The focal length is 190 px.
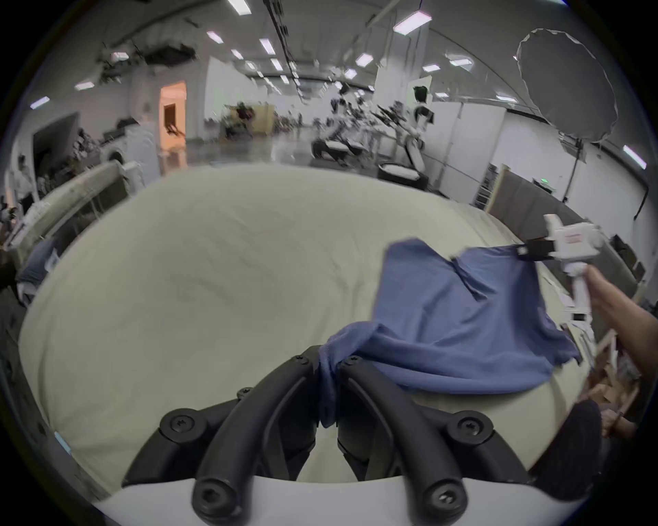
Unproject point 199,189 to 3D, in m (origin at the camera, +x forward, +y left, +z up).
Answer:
(0.546, 0.447, 0.257)

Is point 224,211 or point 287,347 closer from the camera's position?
point 287,347

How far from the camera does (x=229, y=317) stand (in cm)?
22.9

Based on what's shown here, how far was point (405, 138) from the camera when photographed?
2086 millimetres

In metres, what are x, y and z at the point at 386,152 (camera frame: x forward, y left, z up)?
(4.608, -1.552, 3.052)

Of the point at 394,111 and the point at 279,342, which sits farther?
the point at 394,111

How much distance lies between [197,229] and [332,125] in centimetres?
370.1

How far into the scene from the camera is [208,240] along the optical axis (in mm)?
343

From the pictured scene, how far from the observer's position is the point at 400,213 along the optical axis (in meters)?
0.603

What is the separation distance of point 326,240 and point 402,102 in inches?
240.88

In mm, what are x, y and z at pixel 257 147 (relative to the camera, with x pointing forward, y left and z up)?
(4150, 1829, 2969)

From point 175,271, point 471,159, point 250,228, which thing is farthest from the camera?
point 471,159

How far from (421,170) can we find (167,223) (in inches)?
110.30

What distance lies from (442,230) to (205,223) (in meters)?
0.690

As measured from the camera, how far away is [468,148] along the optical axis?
2.134 meters

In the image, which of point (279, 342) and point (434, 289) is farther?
point (434, 289)

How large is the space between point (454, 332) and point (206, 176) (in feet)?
3.101

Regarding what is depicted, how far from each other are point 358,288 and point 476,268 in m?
0.322

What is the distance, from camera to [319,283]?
0.303 m

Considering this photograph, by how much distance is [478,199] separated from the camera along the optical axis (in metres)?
2.182

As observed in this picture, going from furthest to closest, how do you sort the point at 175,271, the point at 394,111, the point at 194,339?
1. the point at 394,111
2. the point at 175,271
3. the point at 194,339

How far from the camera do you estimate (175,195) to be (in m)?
0.502

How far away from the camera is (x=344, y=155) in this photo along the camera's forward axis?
3.346 m
